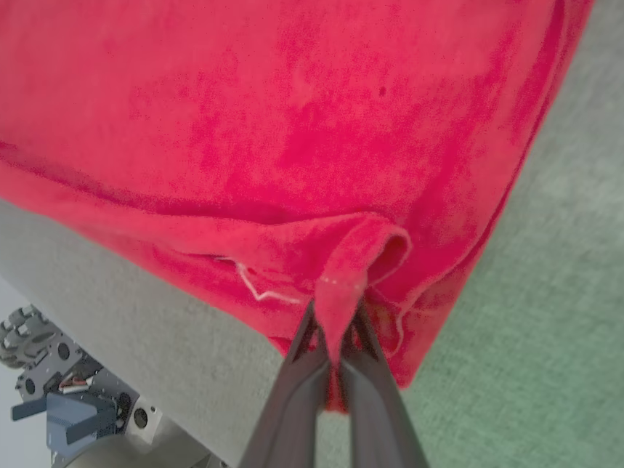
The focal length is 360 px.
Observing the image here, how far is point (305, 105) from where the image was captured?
0.448ft

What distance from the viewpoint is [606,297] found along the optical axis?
0.096 metres

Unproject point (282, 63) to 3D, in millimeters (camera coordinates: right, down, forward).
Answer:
(-11, -63, 141)

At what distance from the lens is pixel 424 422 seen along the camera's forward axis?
0.391 feet

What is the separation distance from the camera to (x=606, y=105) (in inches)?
3.87

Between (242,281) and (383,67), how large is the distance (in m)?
0.091

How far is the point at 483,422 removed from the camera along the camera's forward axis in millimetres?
111

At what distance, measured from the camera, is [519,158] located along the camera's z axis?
0.106 metres

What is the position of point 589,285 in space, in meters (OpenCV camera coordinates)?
(0.080, 0.015, 0.098)

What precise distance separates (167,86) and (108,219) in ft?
0.216

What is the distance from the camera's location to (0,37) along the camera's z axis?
0.741 feet

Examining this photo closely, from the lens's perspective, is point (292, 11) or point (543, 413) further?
point (292, 11)

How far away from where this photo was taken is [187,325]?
167 mm

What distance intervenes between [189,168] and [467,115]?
111 millimetres

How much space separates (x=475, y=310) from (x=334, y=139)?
2.97 inches

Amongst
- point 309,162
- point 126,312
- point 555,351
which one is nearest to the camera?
point 555,351

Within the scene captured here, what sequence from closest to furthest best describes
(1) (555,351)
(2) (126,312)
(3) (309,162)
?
1. (1) (555,351)
2. (3) (309,162)
3. (2) (126,312)

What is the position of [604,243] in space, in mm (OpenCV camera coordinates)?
(83, 3, 97)

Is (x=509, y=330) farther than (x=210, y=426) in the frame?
No

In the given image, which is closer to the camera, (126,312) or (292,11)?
(292,11)

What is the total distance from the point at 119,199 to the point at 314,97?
0.354 ft

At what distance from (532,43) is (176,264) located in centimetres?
15.0

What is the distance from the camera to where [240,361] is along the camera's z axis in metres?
0.154
